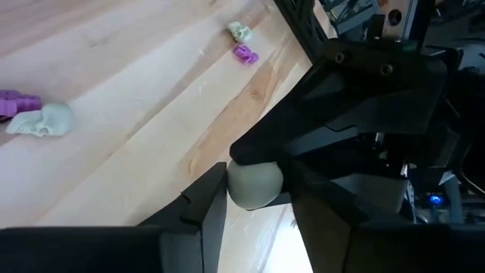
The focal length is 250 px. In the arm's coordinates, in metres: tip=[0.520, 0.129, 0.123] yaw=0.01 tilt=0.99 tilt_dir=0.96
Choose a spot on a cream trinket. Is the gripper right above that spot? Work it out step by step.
Cream trinket: pixel (254, 184)
Spot straight below the gripper: (265, 177)
Gap right in the image ≈ -0.012 m
Gap up in the image ≈ -0.006 m
Image right, in the arm's axes = (cos(yaw), sin(yaw)) = (cos(0.01), sin(0.01)) = (1.000, 0.010)
Image up, in the arm's axes = (-sin(yaw), cos(yaw)) = (-0.010, 1.000)
Move = gap right × image right + gap up × image up = -0.012 × (1.000, 0.010) + (-0.006) × (-0.010, 1.000) = (-0.012, -0.006) m
New position = tip + move = (0.520, 0.129) + (-0.012, -0.006) = (0.508, 0.123) m
Distance to move = √((-0.012)² + (-0.006)²) = 0.013 m
Lined up (within 0.02 m)? 0.013 < 0.02, so yes
